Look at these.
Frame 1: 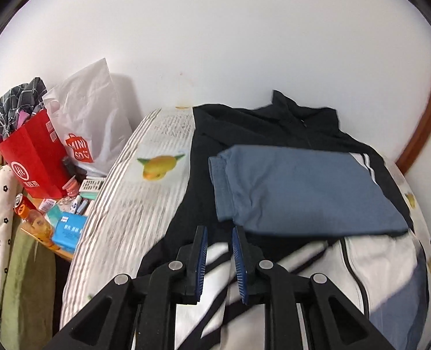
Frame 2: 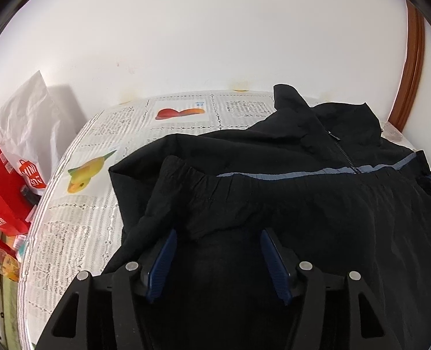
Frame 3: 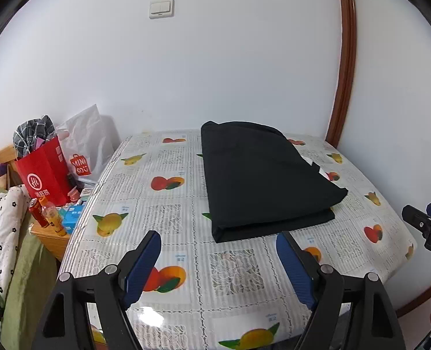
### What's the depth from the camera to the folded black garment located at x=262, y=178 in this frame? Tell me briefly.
Estimated at 38.7 centimeters.

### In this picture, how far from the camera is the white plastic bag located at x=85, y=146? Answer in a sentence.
It's about 51.4 centimeters away.

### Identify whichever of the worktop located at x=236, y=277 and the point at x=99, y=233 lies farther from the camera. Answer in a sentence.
The point at x=99, y=233 is farther.

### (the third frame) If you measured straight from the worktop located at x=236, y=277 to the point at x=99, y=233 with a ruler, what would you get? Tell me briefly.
Roughly 26.2 centimeters in a straight line.

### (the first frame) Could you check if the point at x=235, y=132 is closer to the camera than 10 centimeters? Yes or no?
no

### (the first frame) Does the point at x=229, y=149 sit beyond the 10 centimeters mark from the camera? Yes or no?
yes

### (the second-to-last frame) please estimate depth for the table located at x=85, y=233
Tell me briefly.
Roughly 12.5 centimeters from the viewpoint.

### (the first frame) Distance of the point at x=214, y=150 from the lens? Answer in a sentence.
It's 29.4 centimeters away.

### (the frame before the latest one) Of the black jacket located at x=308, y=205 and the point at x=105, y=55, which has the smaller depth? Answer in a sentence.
The black jacket located at x=308, y=205 is nearer the lens.

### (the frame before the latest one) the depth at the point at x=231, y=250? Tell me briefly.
Looks like 11.3 centimeters.

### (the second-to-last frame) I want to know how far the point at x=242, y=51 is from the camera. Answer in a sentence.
I'd say 28.9 centimeters.

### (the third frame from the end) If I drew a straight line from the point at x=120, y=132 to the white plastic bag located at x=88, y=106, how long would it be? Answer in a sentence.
I get 11.9 centimeters.

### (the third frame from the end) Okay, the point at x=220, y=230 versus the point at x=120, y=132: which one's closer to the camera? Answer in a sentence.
The point at x=220, y=230 sits closer.

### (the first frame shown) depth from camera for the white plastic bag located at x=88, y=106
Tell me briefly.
About 30.8 centimeters from the camera.

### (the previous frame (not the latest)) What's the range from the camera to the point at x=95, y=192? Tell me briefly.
Somewhere near 15.6 centimeters.

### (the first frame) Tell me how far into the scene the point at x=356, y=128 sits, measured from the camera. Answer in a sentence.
It's 40.8 centimeters away.

